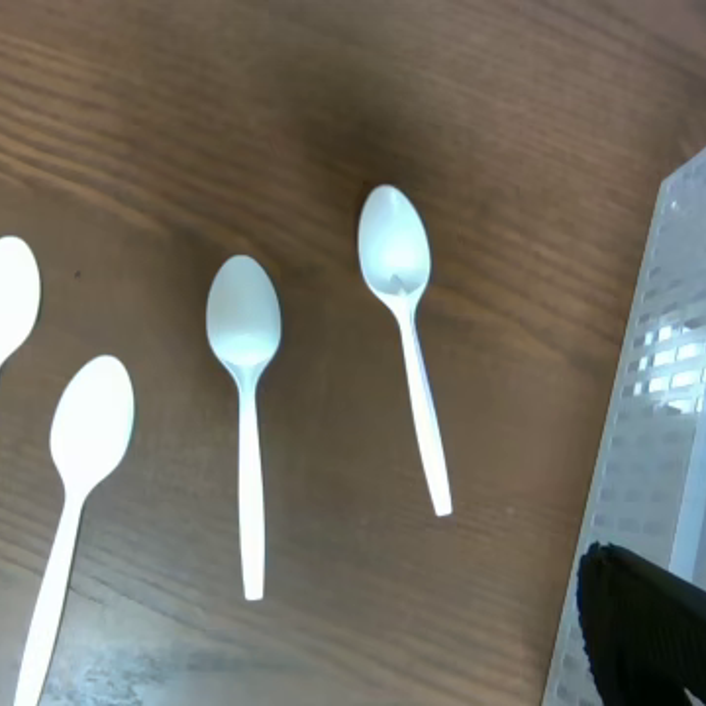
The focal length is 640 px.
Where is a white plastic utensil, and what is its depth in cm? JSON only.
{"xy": [393, 228], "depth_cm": 32.9}
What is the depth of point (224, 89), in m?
0.346
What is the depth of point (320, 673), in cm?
30.0
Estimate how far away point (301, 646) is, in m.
0.301
